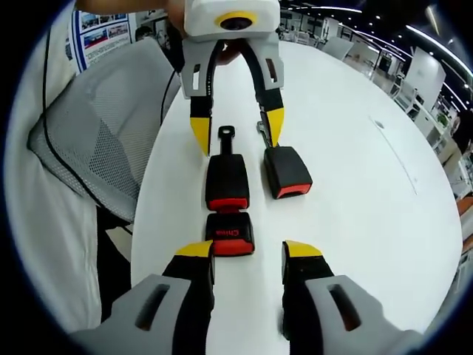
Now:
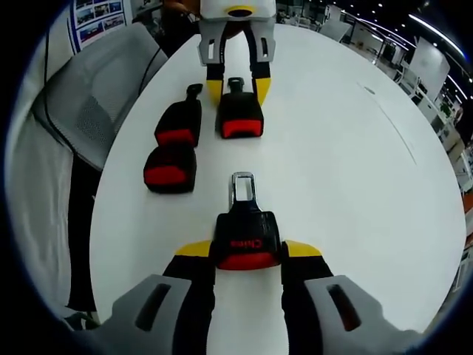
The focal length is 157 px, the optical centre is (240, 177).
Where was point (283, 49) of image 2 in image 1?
[299, 78]
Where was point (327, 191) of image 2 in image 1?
[352, 241]
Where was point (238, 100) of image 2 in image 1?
[283, 161]
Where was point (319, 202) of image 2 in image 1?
[347, 251]
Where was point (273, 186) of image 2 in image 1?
[315, 243]
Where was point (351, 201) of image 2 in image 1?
[368, 245]
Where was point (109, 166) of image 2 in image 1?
[141, 220]
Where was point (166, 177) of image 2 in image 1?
[232, 251]
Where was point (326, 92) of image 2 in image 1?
[346, 135]
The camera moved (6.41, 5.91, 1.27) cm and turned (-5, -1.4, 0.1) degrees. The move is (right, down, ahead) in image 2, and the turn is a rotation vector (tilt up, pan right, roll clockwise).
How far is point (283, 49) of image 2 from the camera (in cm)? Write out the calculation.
In image 1: (299, 78)
Lens distortion: too large to triangulate
Estimated depth: about 38.5 cm
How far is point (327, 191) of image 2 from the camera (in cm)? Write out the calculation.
In image 1: (352, 241)
Lens distortion: too large to triangulate
Estimated depth: about 15.7 cm
